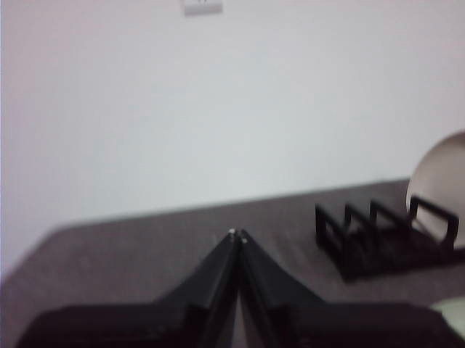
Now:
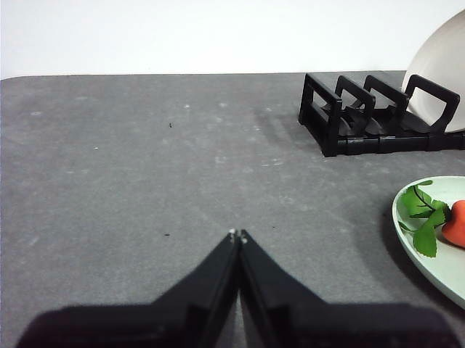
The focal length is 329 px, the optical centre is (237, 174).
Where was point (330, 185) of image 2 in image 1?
hidden
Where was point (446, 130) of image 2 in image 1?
[454, 248]
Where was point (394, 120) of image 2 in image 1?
[403, 241]
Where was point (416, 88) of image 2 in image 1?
[419, 207]
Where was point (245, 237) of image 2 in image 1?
on the gripper
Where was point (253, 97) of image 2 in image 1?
[272, 222]
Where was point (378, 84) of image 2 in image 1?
[383, 208]
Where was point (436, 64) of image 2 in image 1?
[432, 182]
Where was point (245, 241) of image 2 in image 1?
on the gripper
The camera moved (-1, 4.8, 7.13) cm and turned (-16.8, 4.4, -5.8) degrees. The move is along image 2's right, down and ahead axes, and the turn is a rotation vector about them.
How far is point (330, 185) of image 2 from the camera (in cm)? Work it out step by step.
In image 1: hidden, so can't triangulate
Depth ≈ 38.4 cm
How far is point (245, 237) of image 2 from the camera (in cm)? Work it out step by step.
In image 1: it moves with the camera, so can't triangulate
Depth ≈ 12.1 cm
